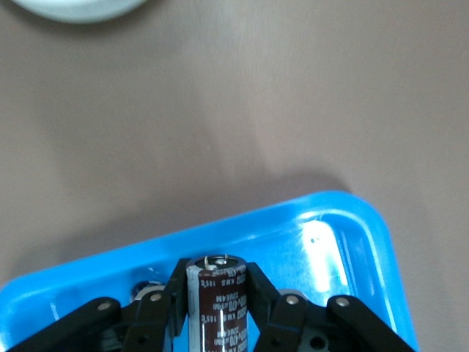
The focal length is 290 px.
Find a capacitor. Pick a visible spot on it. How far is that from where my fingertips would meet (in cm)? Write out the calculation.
Where the fingertips would meet: pixel (219, 286), depth ≈ 16.4 cm
Capacitor: pixel (217, 290), depth ≈ 12.7 cm
Forward = object depth − fingertip depth = 12.7 − 16.4 = -3.7 cm
Right of the fingertips ≈ 0.2 cm
Down from the fingertips ≈ -1.3 cm
Total distance = √(forward² + right² + down²) = √((-3.7)² + 0.2² + (-1.3)²) = 3.9 cm
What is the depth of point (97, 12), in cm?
17.5
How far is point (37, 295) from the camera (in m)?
0.177
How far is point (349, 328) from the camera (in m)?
0.096
